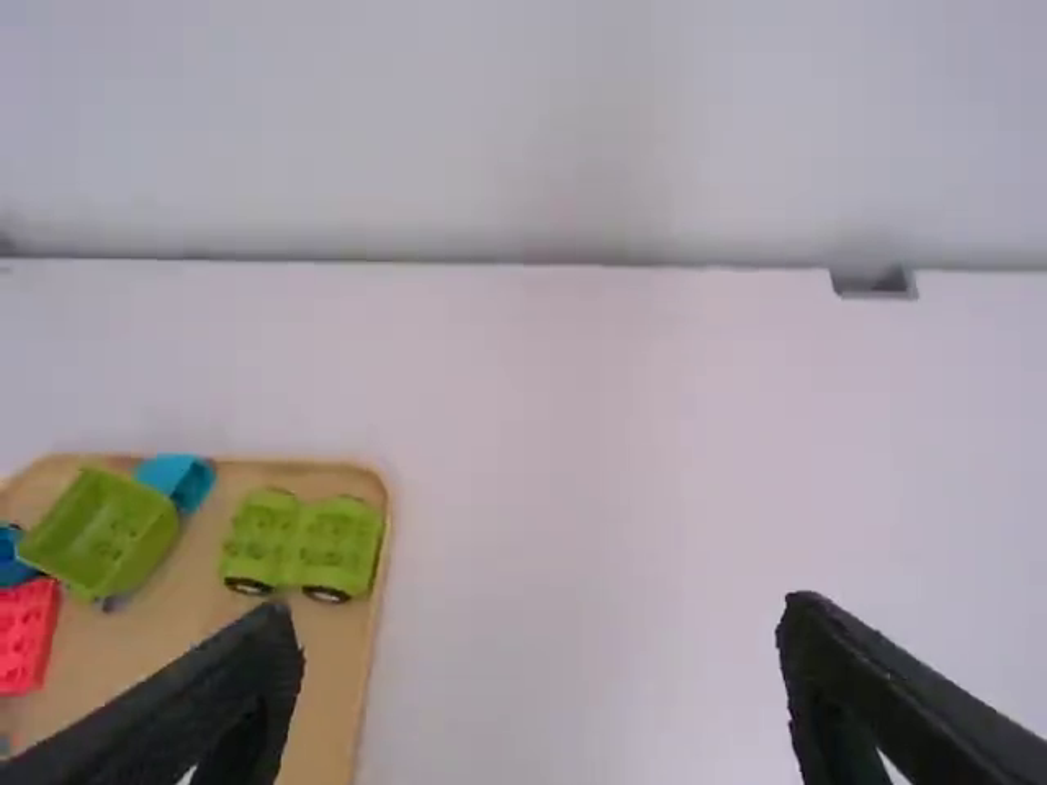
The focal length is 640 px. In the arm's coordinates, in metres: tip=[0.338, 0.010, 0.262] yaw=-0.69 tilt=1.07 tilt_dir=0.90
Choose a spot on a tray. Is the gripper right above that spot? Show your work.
Tray: at (184, 604)
Spot straight below the gripper: below the image
Offset right in the image ≈ -0.230 m
Offset up in the image ≈ 0.094 m
Image right, in the arm's axes = (cos(yaw), sin(yaw)) = (cos(-0.69), sin(-0.69)) = (0.771, -0.637)
Image up, in the arm's axes = (-sin(yaw), cos(yaw)) = (0.637, 0.771)
Move = offset right * image right + offset up * image up = -0.230 * (0.771, -0.637) + 0.094 * (0.637, 0.771) = (-0.117, 0.219) m
Goal = tip + move = (0.338, 0.010) + (-0.117, 0.219) = (0.221, 0.229) m
Length of the move = sqrt((-0.117)^2 + 0.219^2) = 0.248 m
Lined up (within 0.02 m)? 0.248 >= 0.02, so no
